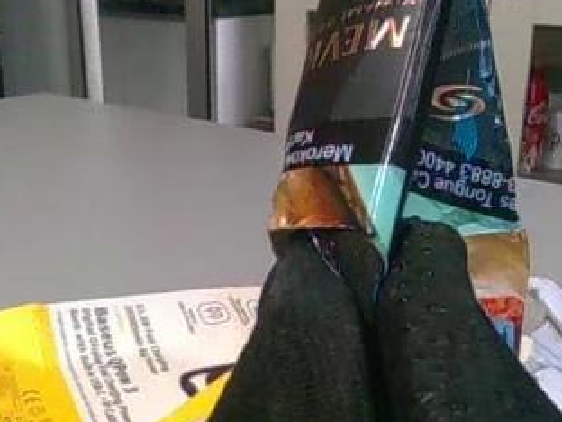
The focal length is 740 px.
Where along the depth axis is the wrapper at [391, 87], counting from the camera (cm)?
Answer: Estimated at 10.1 cm.
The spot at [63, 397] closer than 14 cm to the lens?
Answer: No.
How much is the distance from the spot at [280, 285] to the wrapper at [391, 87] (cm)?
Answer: About 3.2 cm apart.
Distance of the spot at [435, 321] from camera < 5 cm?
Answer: No.
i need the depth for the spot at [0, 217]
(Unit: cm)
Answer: Depth: 52.9 cm.
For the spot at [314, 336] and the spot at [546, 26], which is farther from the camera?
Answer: I'd go with the spot at [546, 26].
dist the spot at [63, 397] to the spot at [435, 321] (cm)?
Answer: 21.6 cm or so.
